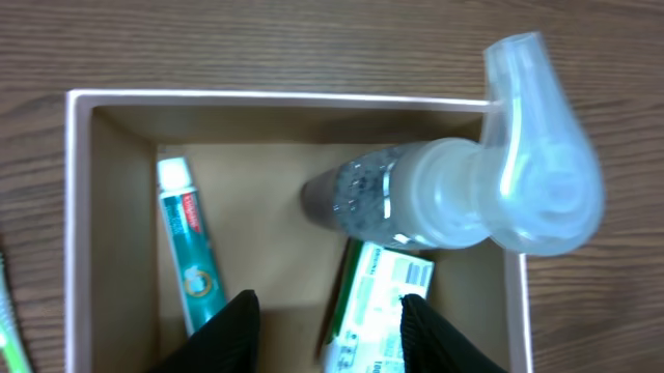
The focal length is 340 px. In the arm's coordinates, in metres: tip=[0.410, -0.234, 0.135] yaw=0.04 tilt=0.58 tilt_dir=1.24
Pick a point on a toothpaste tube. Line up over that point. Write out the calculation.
Toothpaste tube: pixel (201, 291)
Going straight down, the gripper lands at: (285, 252)
Offset right in the image ~ -0.052 m
Offset up in the image ~ -0.021 m
Image right, in the arm's axes = (cos(yaw), sin(yaw)) = (cos(0.04), sin(0.04)) = (0.999, 0.040)
Image up, in the arm's axes = (-sin(yaw), cos(yaw)) = (-0.040, 0.999)
Move = offset right * image right + offset up * image up = -0.052 * (0.999, 0.040) + (-0.021) * (-0.040, 0.999) = (-0.051, -0.023) m
Goal = tip + move = (0.410, -0.234) + (-0.051, -0.023) = (0.359, -0.257) m
Length of the move = sqrt((-0.051)**2 + (-0.023)**2) = 0.056 m
Lined up before moving (within 0.02 m)? 0.056 >= 0.02, so no
